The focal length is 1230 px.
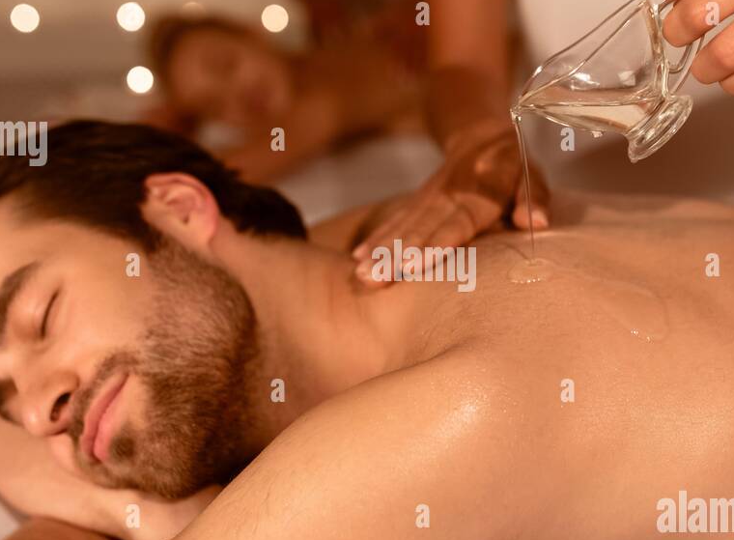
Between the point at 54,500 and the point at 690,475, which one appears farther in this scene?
the point at 54,500

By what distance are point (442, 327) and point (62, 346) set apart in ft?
1.15

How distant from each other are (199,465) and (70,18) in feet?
10.8

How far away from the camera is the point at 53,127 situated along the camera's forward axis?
55.3 inches

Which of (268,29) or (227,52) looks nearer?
(227,52)

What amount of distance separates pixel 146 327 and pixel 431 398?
34cm

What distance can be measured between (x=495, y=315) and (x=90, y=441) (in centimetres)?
39

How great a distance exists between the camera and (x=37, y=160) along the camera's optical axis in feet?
4.34

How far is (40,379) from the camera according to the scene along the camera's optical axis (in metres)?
1.14

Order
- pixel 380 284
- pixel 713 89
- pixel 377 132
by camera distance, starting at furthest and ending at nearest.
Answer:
1. pixel 377 132
2. pixel 713 89
3. pixel 380 284

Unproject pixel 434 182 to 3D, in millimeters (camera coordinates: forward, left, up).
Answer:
(1253, -68, 89)

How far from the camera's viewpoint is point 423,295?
1128 mm

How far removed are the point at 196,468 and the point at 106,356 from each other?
0.13 meters

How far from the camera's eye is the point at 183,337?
113 centimetres

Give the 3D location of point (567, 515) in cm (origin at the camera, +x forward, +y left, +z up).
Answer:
(96, -16, -19)

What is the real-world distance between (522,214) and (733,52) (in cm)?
38

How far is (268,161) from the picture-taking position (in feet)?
8.15

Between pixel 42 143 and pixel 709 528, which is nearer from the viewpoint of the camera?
pixel 709 528

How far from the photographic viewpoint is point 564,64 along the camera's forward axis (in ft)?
3.23

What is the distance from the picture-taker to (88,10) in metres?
4.16

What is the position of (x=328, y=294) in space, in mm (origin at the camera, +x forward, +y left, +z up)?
(1247, 38, -25)

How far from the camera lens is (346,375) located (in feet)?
3.92

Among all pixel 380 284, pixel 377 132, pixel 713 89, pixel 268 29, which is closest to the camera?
pixel 380 284
